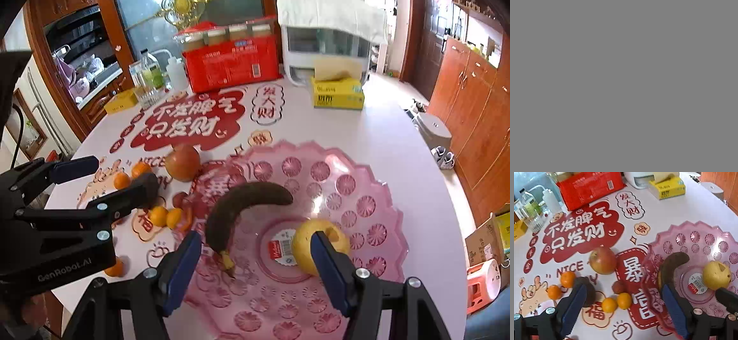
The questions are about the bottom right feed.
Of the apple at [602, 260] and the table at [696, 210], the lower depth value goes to the apple.
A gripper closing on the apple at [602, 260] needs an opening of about 6.8 cm.
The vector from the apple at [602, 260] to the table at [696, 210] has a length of 38.5 cm.
